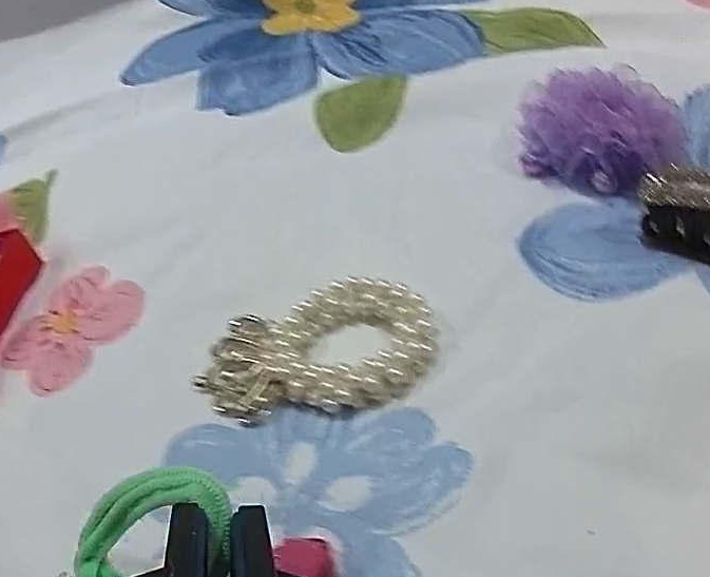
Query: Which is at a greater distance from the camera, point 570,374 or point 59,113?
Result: point 59,113
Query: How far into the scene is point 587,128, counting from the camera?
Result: 10.5in
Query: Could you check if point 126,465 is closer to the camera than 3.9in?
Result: no
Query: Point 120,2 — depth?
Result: 18.9in
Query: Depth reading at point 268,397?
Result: 9.1in
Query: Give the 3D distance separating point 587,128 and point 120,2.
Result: 15.6in
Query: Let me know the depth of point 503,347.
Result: 8.8in
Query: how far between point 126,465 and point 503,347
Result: 5.7in
